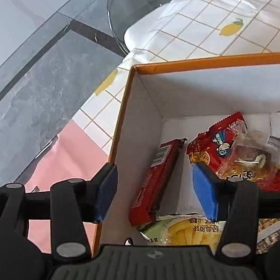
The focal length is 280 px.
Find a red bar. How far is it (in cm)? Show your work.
Pixel: (153, 181)
Edge pixels: (145, 176), (166, 185)
Apparent size = sqrt((166 - 145)^2 + (185 - 176)^2) = 23 px
Physical size ≈ 2.3 cm
Distance from the camera = focal length * physical size / apparent size = 280 * 2.3 / 23 = 28.0 cm
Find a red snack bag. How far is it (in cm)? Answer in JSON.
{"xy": [213, 147], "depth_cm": 29.4}
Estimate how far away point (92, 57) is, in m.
1.16
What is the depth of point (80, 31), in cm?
130.1
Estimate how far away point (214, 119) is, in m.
0.34
